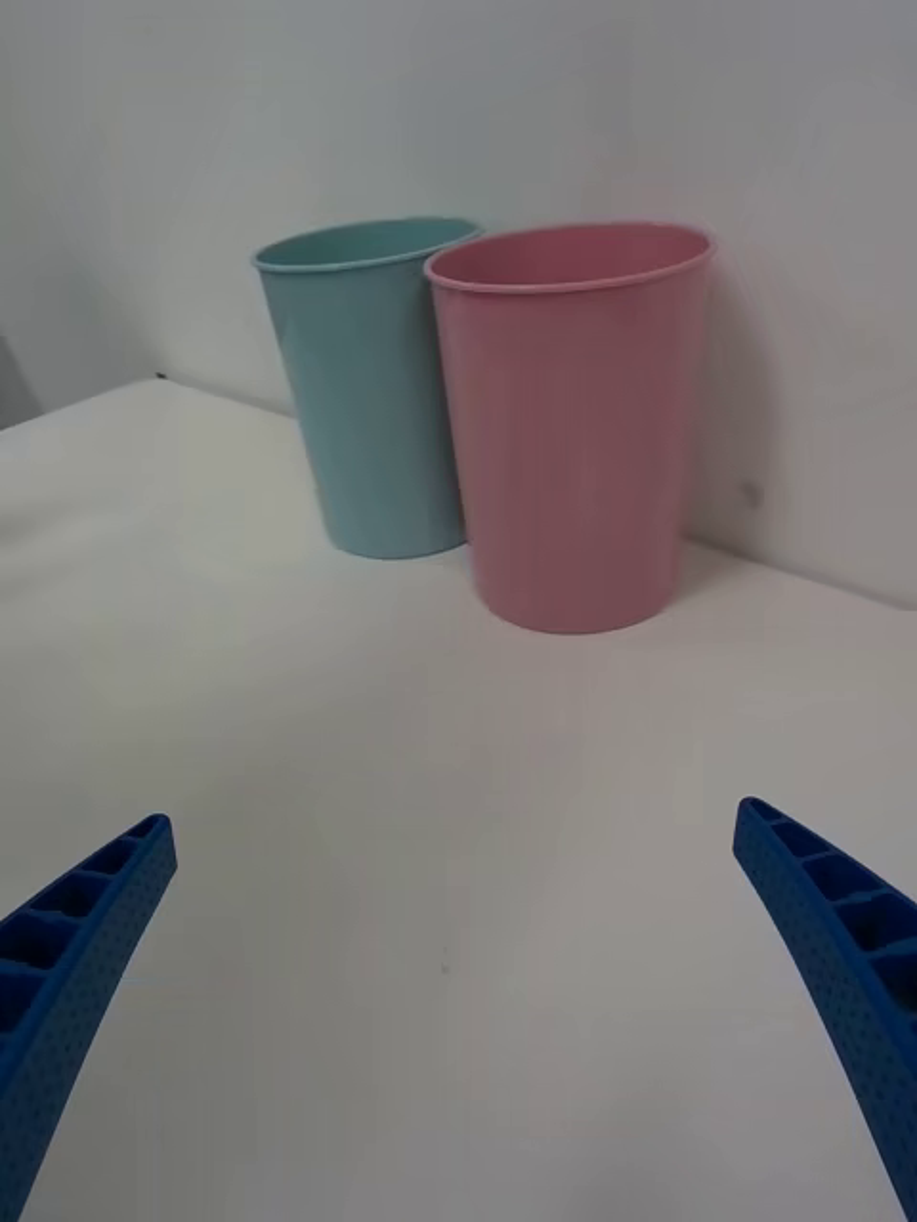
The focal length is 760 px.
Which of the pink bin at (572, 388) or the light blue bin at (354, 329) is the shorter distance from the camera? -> the pink bin
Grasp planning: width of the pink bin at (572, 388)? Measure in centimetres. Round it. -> 14 centimetres
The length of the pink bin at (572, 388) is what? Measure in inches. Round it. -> 10 inches
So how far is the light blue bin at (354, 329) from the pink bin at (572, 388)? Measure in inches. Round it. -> 7 inches
